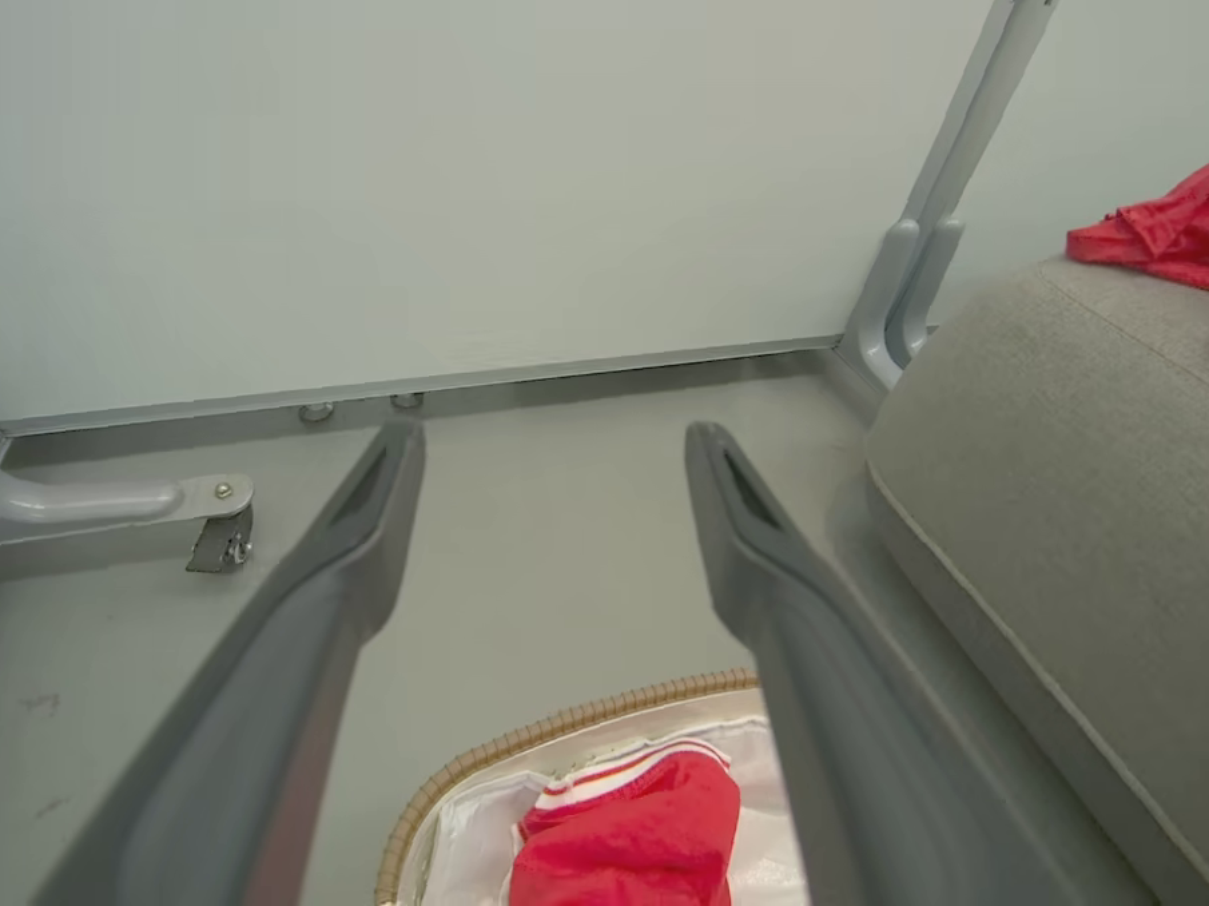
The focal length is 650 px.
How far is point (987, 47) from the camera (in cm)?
63.1
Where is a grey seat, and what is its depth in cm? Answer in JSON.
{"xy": [1132, 489], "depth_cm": 38.7}
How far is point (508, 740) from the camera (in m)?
0.356
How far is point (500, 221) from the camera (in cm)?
60.5
